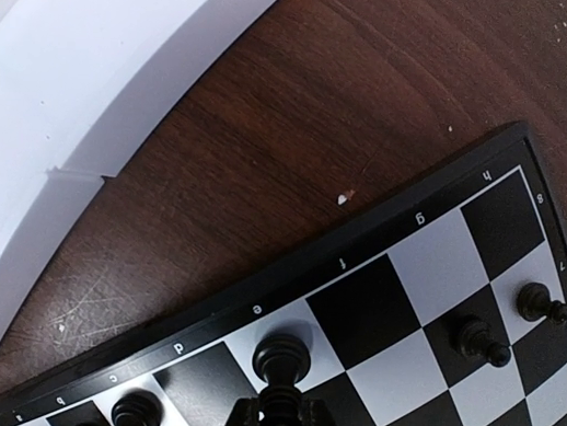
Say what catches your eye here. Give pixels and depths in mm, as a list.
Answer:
- board [389,213]: 122 mm

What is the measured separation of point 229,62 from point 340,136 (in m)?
0.051

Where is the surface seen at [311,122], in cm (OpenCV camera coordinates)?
(1.0, -3.4, 13.6)

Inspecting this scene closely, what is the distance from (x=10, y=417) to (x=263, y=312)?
0.134 m

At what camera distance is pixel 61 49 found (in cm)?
12.8

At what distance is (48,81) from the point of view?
5.05 inches

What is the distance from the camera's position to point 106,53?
5.06 inches

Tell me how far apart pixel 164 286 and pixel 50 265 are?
53 mm

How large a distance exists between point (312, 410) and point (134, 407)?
7.6 centimetres

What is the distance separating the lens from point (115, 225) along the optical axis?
5.33 inches

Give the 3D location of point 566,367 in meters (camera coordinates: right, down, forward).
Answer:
(0.132, 0.070, 0.127)

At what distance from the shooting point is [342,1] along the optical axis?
13.4 centimetres

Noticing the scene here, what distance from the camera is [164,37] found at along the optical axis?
0.304 feet

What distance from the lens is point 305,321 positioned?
4.81 inches

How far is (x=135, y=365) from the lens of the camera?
12.1cm
